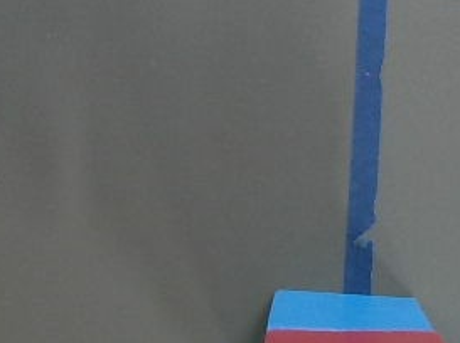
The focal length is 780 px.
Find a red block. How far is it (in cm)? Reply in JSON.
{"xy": [282, 342], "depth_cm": 21.7}
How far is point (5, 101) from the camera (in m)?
0.271
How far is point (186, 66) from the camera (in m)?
0.273
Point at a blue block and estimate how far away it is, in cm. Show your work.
Position in the image: (297, 308)
Endpoints: (270, 311), (422, 311)
Size in pixels = 422 - 270 = 152 px
Physical size: about 4.9 cm
Depth = focal length * physical size / size in pixels = 780 * 4.9 / 152 = 25.1 cm
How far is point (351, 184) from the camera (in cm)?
27.5
